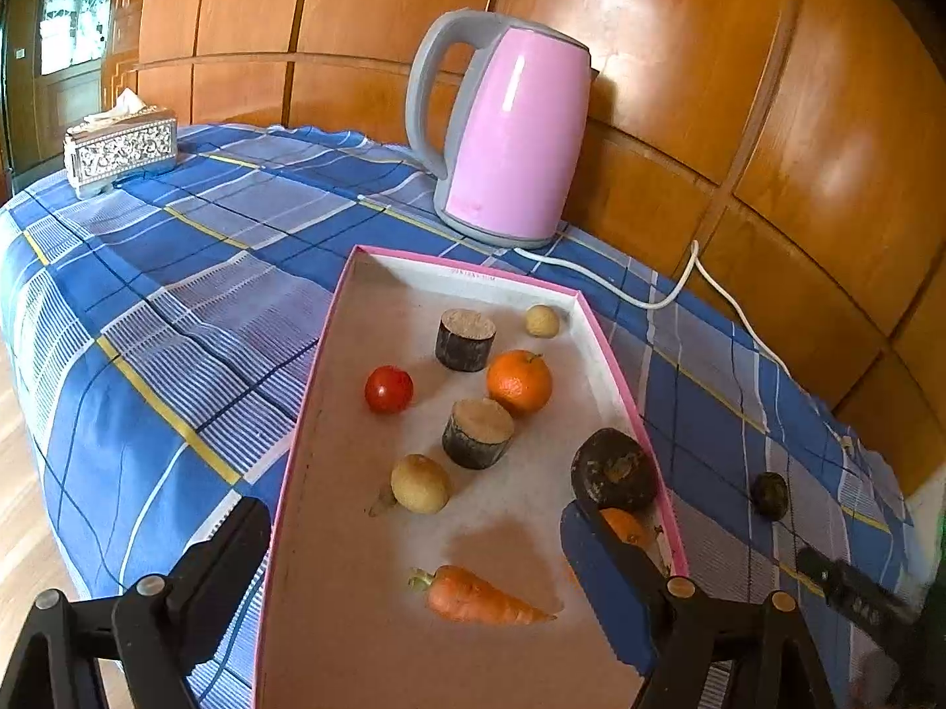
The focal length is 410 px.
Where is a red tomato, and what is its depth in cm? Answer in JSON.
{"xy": [390, 387], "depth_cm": 20.5}
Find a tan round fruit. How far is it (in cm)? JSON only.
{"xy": [419, 480], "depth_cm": 17.0}
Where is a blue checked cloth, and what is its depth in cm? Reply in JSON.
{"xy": [162, 310], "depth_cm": 24.2}
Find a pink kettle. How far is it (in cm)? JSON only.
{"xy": [503, 169], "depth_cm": 34.0}
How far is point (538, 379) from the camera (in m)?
0.215
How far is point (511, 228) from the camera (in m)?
0.378
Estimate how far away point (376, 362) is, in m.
0.242
